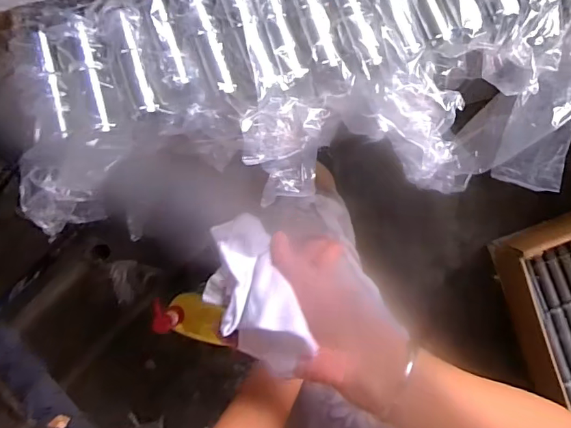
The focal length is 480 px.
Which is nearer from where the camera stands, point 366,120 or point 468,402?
point 468,402

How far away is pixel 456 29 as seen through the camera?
0.403m

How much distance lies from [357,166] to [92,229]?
1.869 feet

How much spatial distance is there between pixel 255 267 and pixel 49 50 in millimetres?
283

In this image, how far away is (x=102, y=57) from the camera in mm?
459

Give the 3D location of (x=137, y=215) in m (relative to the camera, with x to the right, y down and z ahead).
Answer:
(-0.161, -0.004, 0.578)

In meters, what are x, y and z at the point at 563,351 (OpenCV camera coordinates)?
(0.536, 0.264, 0.902)

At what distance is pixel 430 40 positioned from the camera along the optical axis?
1.346 feet

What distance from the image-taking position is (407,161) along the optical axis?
441mm

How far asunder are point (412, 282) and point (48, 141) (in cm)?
77.2

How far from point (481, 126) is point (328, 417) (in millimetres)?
333

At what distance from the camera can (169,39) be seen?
17.57 inches

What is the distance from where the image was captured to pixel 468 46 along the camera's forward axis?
0.411 metres

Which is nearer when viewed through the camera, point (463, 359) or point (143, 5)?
point (143, 5)

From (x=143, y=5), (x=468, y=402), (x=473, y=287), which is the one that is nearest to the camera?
(x=468, y=402)

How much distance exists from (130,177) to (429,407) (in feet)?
1.234

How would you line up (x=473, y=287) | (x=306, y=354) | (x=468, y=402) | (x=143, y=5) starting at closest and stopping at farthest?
(x=468, y=402), (x=306, y=354), (x=143, y=5), (x=473, y=287)

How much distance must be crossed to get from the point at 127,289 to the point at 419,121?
0.841 metres

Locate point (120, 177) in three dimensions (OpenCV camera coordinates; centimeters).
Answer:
(-17.1, -4.4, 54.7)

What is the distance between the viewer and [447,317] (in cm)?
100.8

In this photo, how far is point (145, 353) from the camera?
111.0 centimetres

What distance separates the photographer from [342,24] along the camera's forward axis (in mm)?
421

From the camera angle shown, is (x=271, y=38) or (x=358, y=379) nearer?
(x=358, y=379)
